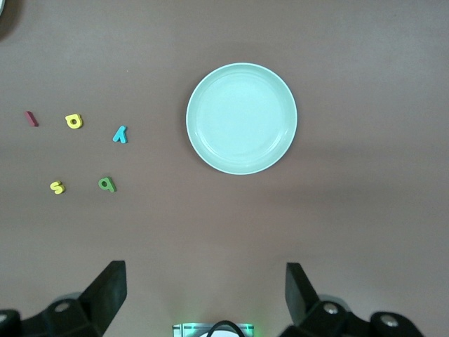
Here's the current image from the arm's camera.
- How far would my fingertips travel in a straight line to get to the blue plate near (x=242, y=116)? Answer in a sentence.
- The gap is 0.376 m.
